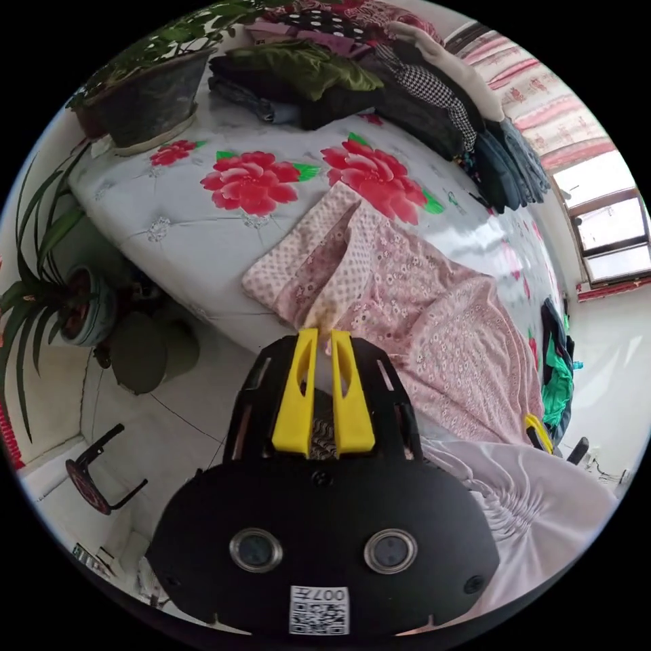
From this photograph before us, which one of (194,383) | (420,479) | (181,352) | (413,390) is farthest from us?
(194,383)

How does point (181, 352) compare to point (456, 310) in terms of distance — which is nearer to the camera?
point (456, 310)

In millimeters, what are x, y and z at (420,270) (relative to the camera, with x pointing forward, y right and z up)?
(240, 128, 84)

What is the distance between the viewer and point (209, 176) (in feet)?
0.55

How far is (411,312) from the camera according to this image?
0.743 ft

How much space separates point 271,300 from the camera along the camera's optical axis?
17.3 cm

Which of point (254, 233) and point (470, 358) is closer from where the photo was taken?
point (254, 233)

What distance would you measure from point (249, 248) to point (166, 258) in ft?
0.32

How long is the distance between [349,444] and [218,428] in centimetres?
107.8

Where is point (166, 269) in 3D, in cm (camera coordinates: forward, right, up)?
(15.8, -17.6, 6.7)

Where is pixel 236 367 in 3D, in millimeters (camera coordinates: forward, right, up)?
(893, -459, -181)

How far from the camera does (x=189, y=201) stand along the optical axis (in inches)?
6.20

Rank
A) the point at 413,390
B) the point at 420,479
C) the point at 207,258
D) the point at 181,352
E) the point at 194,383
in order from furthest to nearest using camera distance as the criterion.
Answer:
the point at 194,383, the point at 181,352, the point at 413,390, the point at 207,258, the point at 420,479

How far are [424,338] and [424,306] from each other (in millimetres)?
42

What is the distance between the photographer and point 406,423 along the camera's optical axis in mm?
68

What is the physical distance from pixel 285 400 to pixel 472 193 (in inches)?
26.93

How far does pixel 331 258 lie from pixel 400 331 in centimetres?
11.5

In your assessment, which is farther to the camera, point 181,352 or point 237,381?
point 237,381

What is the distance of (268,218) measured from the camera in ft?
0.62

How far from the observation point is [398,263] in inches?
9.04

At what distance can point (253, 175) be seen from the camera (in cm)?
18.7

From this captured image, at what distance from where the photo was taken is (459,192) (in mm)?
341

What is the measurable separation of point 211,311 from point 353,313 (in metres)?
0.15
